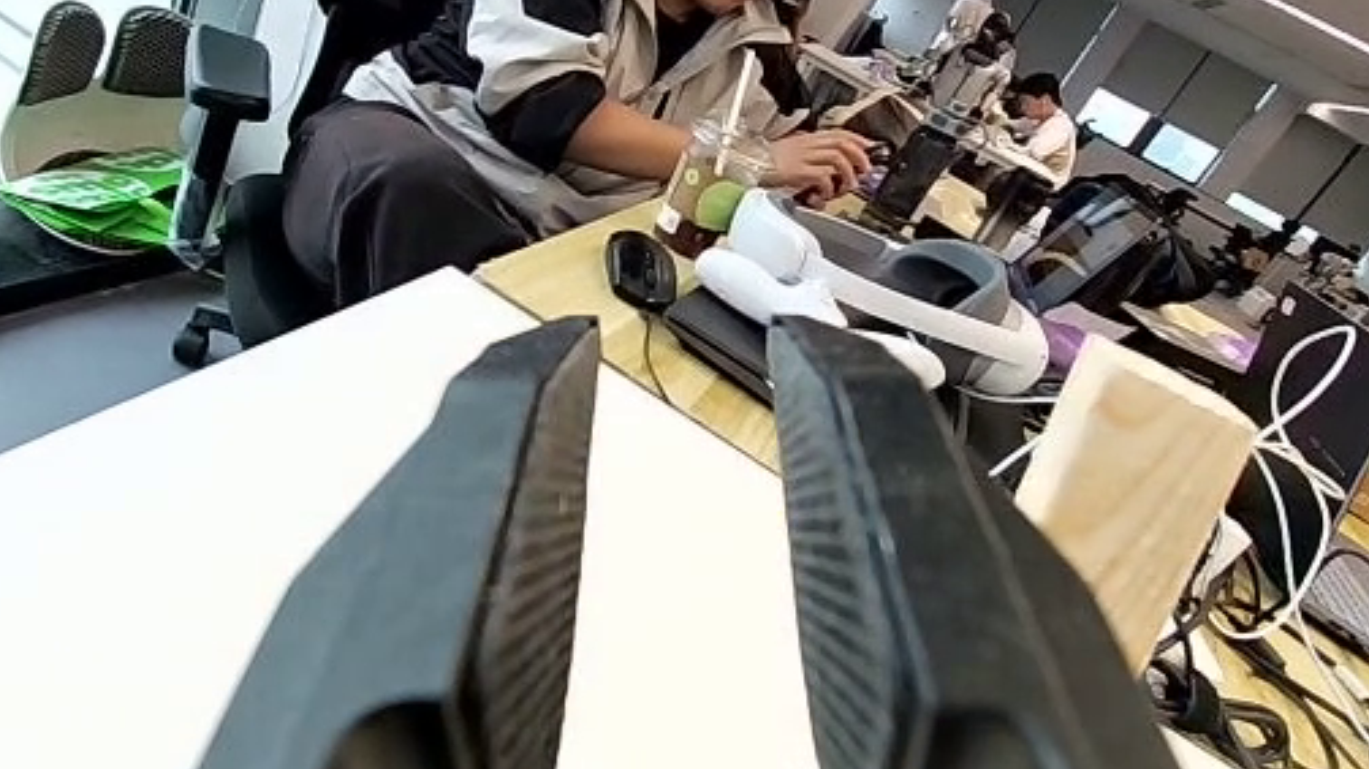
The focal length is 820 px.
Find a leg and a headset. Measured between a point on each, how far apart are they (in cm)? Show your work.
Leg: pixel (384, 205), depth: about 79.1 cm
Headset: pixel (990, 349), depth: about 70.7 cm
Gap across the image: about 56.7 cm
Depth gap = 79.1 - 70.7 = 8.4 cm
Straight-line distance = sqrt(gap across the image^2 + depth gap^2) = sqrt(56.7^2 + 8.4^2) = 57.3 cm
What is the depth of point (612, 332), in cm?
62.1
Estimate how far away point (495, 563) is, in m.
0.059
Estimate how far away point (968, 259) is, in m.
0.811
